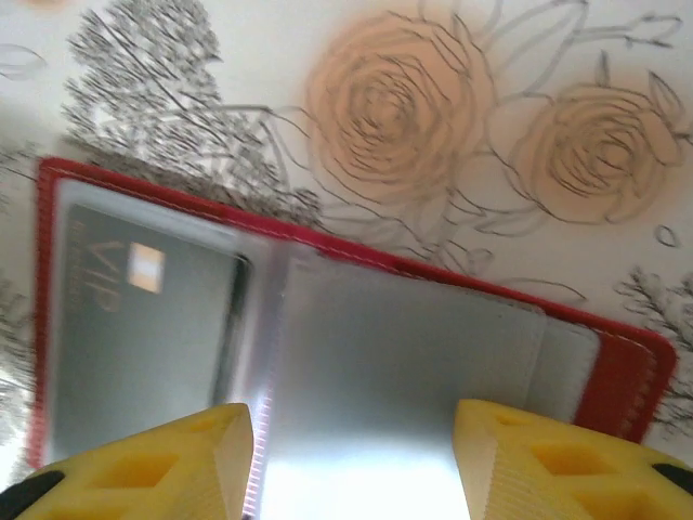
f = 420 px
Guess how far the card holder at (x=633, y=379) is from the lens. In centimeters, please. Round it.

9

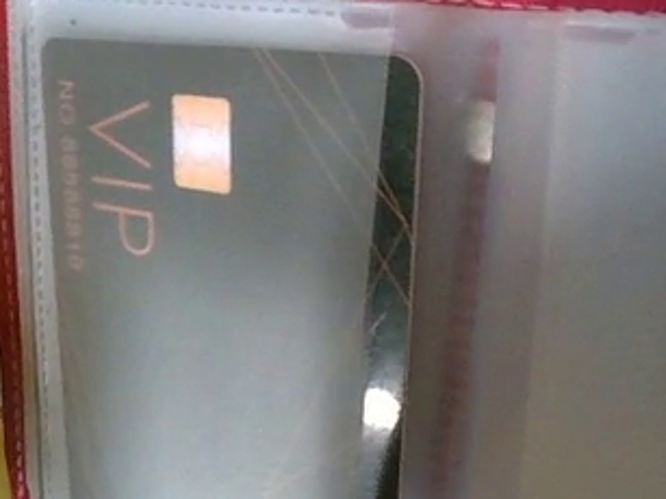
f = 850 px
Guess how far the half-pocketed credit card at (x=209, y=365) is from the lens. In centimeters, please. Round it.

12

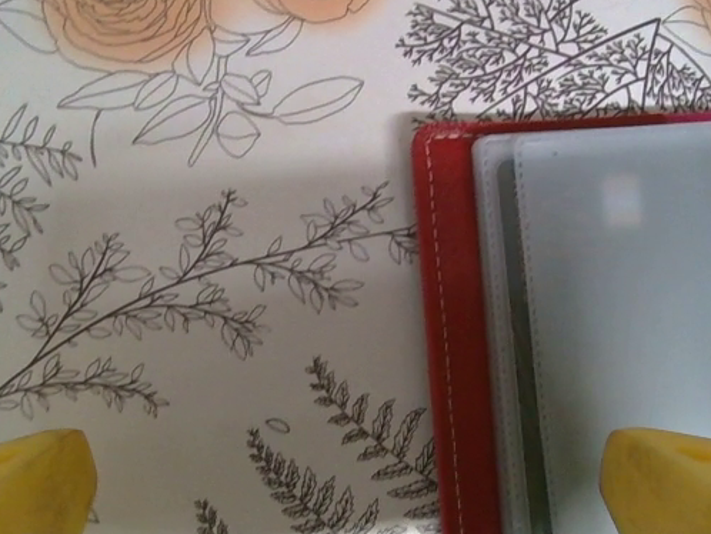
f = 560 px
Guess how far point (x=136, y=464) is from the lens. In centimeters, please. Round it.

12

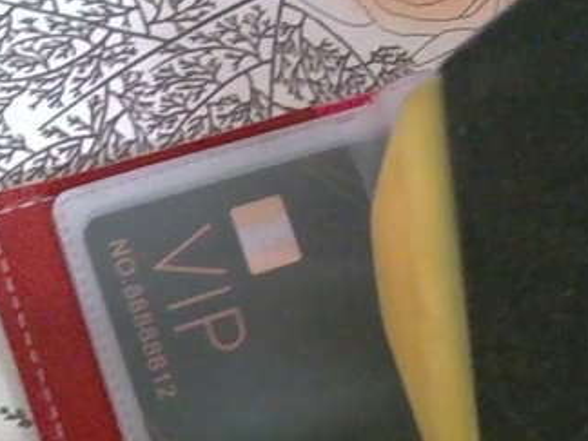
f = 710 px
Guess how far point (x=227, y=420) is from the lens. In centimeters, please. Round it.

11

